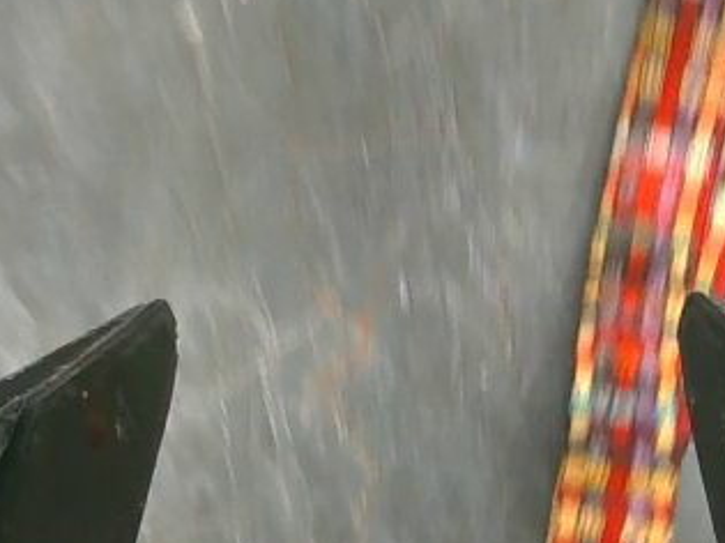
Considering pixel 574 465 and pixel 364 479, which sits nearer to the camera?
pixel 574 465

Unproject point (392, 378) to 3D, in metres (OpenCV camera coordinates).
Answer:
(0.011, 0.036, 0.311)

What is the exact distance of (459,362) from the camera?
30.4cm

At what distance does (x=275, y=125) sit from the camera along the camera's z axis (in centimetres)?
31.7

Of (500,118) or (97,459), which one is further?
(500,118)

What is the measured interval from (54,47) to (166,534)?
7.16 inches

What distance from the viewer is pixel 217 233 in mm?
324

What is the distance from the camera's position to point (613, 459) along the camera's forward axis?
10.61 inches

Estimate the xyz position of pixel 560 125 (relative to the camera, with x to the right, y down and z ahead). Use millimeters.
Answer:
(66, -48, 293)

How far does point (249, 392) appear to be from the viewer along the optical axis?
324mm

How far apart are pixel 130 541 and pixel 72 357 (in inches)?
1.21

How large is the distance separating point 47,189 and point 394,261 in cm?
13.3

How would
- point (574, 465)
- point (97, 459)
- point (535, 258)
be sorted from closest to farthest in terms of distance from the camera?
1. point (97, 459)
2. point (574, 465)
3. point (535, 258)

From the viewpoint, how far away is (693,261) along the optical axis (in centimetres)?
27.9

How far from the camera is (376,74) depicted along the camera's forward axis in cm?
30.7

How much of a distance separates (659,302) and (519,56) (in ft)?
0.304

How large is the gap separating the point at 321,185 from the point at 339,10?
61 millimetres

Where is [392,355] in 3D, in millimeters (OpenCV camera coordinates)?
(11, 28, 310)

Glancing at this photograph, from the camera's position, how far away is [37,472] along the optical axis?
0.103 meters

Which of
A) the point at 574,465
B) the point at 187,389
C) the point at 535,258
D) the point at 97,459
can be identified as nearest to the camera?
the point at 97,459

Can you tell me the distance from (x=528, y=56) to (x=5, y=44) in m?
0.195

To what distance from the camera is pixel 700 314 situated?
13.7 cm

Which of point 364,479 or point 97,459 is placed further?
point 364,479
